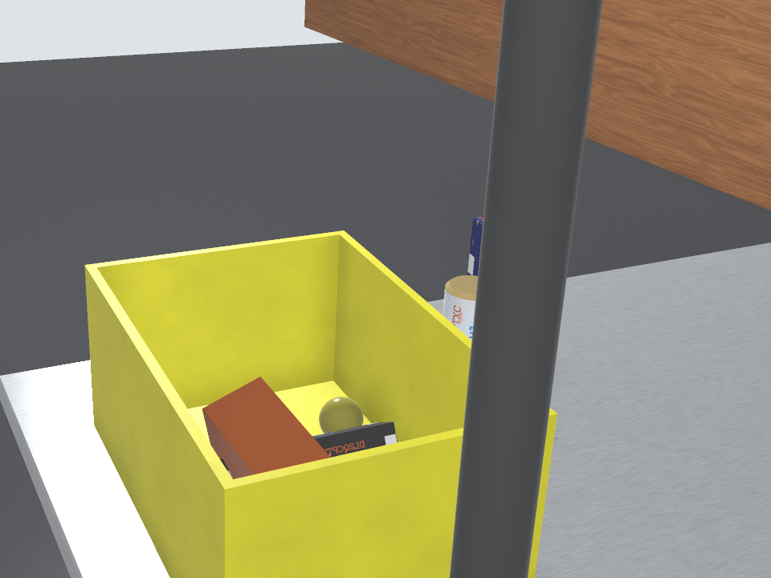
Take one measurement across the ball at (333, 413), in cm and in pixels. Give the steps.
True size ~ 4.0 cm
Edge pixels: (319, 417), (360, 408)
Size in the image = sqrt((360 - 319)**2 + (417 - 408)**2) = 42 px
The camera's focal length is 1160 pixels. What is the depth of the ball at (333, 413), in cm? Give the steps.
Depth = focal length * true size / size in the image = 1160 * 4.0 / 42 = 110.5 cm
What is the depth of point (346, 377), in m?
1.192
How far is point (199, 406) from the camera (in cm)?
116.3
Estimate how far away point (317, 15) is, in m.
6.187
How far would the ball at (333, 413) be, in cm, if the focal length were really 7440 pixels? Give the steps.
Depth = focal length * true size / size in the image = 7440 * 4.0 / 42 = 708.6 cm
